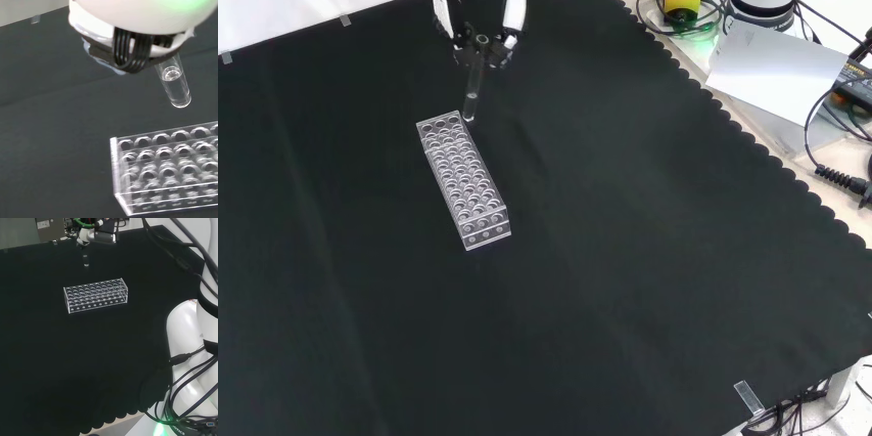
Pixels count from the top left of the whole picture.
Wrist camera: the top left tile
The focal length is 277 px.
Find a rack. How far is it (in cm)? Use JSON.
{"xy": [182, 164], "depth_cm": 39.9}
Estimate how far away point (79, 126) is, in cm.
50.2
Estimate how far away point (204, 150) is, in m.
0.402
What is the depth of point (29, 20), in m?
0.798
